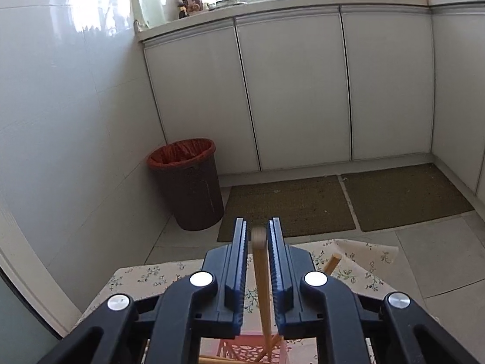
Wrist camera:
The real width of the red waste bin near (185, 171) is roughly 23 cm.
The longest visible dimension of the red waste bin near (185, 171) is 36 cm.
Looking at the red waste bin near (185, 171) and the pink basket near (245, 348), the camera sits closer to the pink basket.
